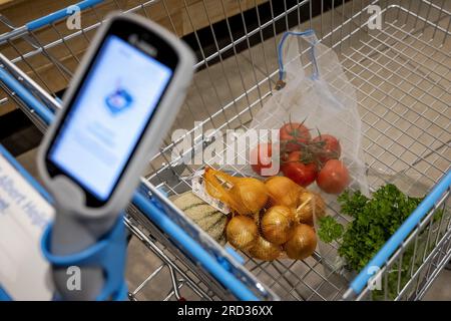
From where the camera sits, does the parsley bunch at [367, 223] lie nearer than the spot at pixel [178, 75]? nope
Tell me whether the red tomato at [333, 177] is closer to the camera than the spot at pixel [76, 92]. nope
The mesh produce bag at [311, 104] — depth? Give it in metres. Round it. 1.50 m
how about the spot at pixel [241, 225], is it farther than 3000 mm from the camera nope
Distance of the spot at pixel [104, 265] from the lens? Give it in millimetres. 983 mm
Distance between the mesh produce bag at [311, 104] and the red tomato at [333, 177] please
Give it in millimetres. 172 mm
